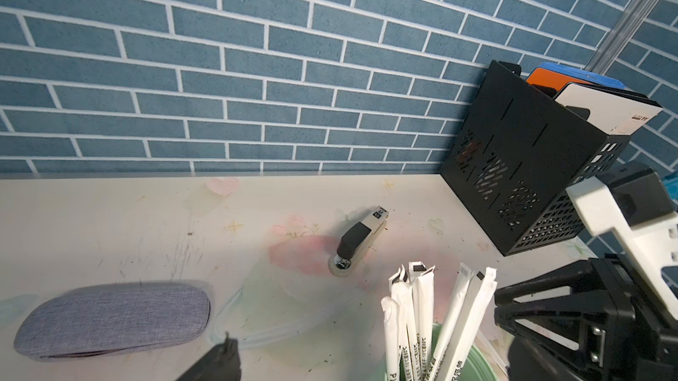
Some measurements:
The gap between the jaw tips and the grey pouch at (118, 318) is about 35 cm.
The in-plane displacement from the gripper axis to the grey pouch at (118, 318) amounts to 27 cm to the left and 17 cm down.
